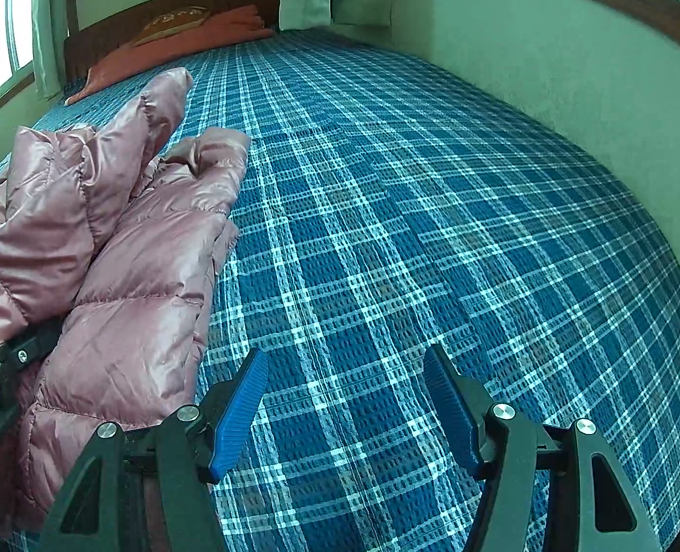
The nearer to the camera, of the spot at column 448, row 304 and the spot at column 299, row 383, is the spot at column 299, row 383.
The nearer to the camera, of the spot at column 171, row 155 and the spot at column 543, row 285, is the spot at column 543, row 285.
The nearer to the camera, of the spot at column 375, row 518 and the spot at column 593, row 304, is the spot at column 375, row 518.
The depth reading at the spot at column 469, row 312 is 16.1 cm.
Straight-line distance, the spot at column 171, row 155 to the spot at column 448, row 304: 26.5 cm.
